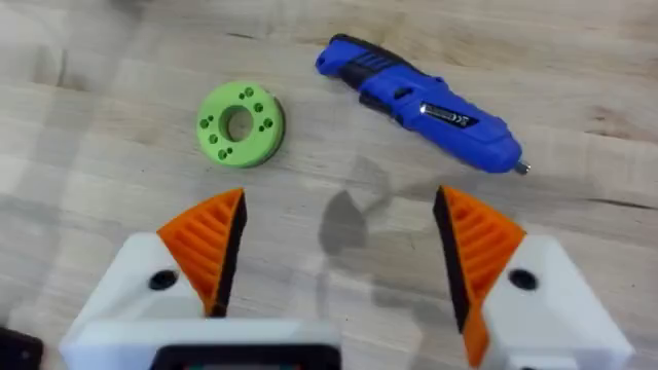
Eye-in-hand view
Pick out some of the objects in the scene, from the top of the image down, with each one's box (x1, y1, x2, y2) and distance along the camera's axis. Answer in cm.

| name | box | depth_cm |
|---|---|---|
| blue electric screwdriver | [316, 34, 529, 175] | 33.2 |
| green plastic ring | [196, 81, 285, 168] | 37.6 |

